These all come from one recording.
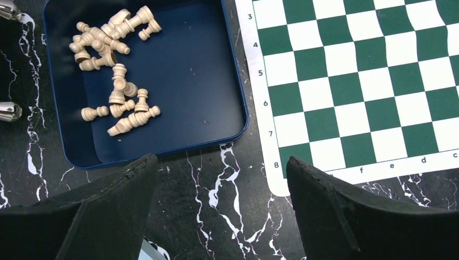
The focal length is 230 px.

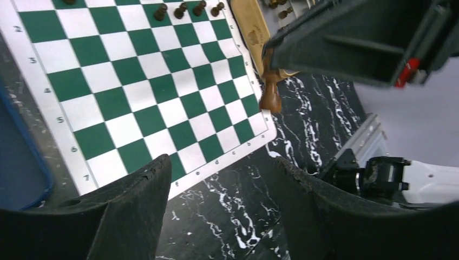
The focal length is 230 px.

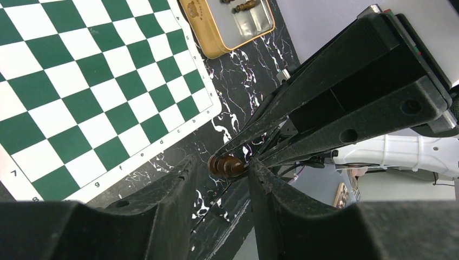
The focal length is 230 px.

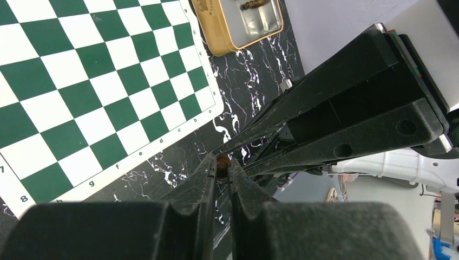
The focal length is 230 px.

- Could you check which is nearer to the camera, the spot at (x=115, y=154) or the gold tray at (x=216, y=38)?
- the spot at (x=115, y=154)
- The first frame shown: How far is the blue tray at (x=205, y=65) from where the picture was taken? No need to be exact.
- approximately 285 millimeters
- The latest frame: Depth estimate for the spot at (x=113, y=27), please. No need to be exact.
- approximately 308 millimeters
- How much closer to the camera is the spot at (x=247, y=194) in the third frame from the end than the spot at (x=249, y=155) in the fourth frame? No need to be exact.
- 117 millimeters
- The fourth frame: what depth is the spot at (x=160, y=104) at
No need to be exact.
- approximately 360 millimeters
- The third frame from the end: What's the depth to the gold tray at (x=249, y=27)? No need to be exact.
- approximately 429 millimeters
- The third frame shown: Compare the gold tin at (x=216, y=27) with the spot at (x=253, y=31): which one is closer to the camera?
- the gold tin at (x=216, y=27)
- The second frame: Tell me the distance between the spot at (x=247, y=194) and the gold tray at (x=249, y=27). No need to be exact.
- approximately 302 millimeters
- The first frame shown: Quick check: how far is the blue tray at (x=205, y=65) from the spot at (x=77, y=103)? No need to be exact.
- approximately 155 millimeters
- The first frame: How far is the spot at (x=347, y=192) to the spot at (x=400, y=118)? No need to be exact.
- approximately 254 millimeters
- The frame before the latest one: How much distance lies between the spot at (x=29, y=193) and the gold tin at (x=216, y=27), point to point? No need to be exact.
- approximately 351 millimeters
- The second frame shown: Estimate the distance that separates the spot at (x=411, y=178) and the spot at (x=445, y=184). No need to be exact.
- approximately 43 millimeters
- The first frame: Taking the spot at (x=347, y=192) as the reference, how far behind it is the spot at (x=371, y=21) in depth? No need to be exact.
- approximately 199 millimeters
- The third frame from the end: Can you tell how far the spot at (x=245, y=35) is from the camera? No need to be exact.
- approximately 443 millimeters
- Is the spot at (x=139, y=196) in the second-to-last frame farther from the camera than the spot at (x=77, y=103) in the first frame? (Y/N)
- N
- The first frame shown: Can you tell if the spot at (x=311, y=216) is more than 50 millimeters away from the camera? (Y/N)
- Y
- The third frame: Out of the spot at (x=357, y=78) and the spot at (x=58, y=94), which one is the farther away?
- the spot at (x=58, y=94)
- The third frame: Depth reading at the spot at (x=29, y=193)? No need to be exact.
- approximately 265 millimeters
